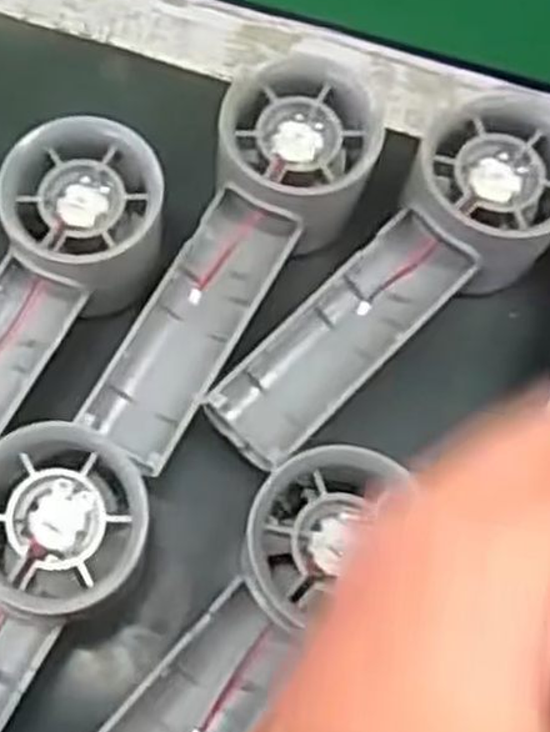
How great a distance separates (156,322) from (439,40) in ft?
2.332

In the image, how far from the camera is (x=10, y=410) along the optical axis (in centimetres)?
33.1

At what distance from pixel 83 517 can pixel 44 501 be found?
1.3 centimetres

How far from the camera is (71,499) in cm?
30.9

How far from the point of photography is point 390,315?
36.9 centimetres

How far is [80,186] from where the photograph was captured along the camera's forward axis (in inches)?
13.51

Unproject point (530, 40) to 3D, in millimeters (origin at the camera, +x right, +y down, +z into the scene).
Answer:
(235, -307, 944)

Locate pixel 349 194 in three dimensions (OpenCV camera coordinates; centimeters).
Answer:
(2.8, -6.7, 38.6)

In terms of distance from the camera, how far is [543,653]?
17.8cm

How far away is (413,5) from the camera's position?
3.131ft

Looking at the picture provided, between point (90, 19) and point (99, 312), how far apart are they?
15.0 cm

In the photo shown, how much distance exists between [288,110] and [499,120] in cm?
7.5

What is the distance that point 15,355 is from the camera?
346 mm

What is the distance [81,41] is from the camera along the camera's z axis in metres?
0.414

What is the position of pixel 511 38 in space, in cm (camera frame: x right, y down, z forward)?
(22.0, -31.1, 94.8)

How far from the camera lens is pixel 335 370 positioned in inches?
14.01
